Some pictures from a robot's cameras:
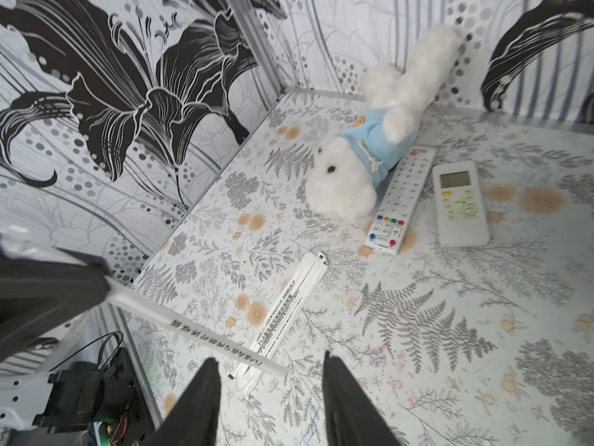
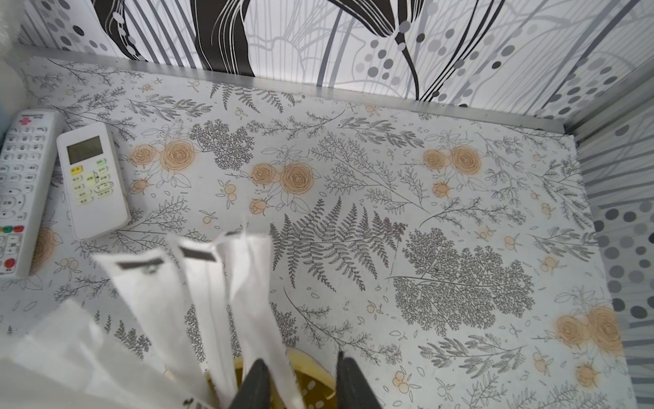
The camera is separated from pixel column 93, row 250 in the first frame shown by 0.603 meters.
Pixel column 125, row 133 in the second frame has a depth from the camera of 0.315 meters.
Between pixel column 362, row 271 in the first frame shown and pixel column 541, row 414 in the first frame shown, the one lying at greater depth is pixel column 362, row 271 in the first frame shown.
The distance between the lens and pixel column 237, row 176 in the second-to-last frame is 0.648 meters.
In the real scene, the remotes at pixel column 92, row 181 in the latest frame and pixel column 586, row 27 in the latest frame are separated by 0.548 meters, point to point.
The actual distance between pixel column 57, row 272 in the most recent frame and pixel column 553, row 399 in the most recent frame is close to 0.506 meters.
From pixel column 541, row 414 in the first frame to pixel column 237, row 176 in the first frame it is 0.614 meters.
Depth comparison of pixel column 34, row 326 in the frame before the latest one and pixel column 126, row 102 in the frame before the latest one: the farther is pixel column 126, row 102 in the frame before the latest one.
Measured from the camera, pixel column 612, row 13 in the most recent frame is 0.308 meters away.
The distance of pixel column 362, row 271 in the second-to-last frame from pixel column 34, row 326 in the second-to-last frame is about 0.378 meters.
